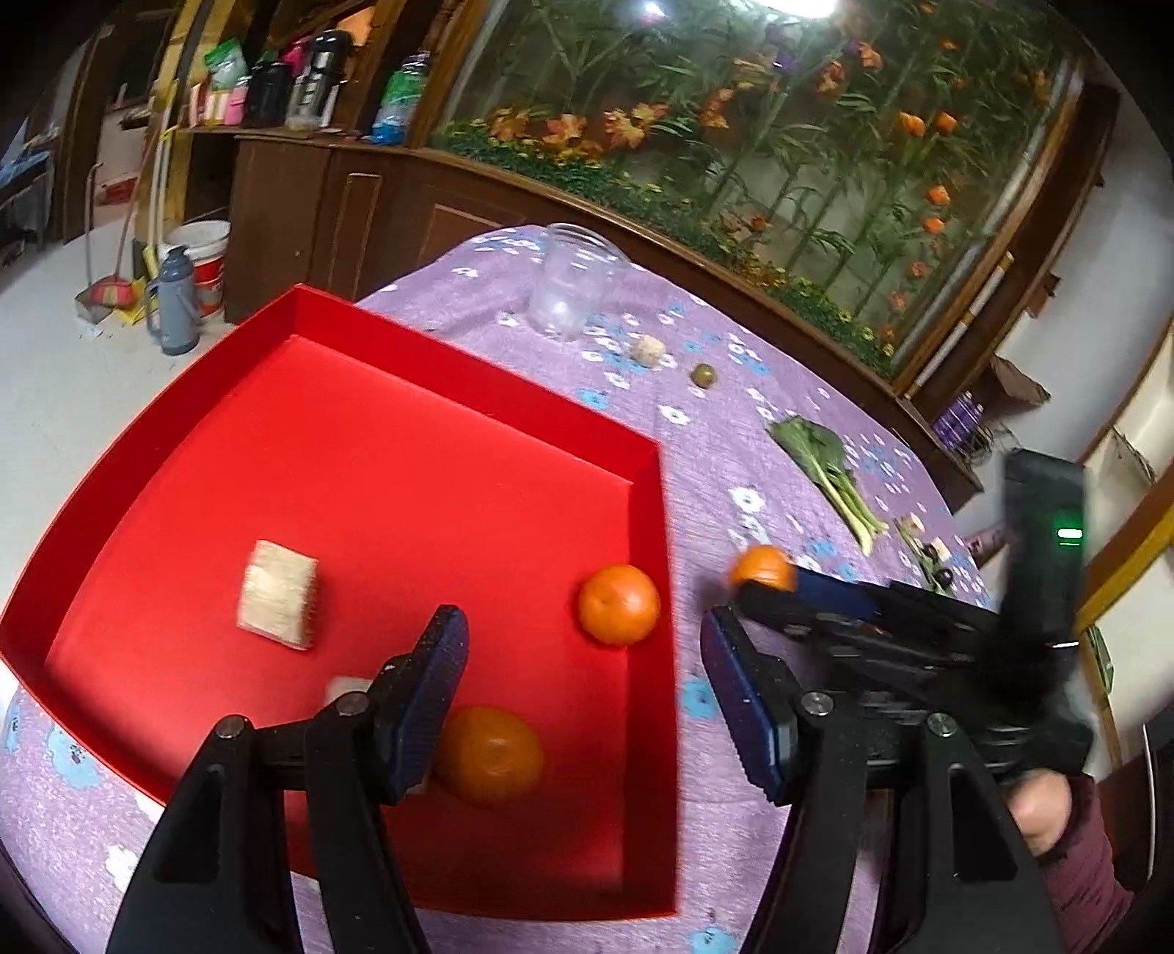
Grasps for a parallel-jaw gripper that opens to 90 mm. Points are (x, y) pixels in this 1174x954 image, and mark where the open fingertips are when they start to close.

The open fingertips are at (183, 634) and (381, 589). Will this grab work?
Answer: Yes

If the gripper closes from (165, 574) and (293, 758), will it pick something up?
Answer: No

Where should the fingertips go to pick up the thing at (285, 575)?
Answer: [[227, 590], [344, 631]]

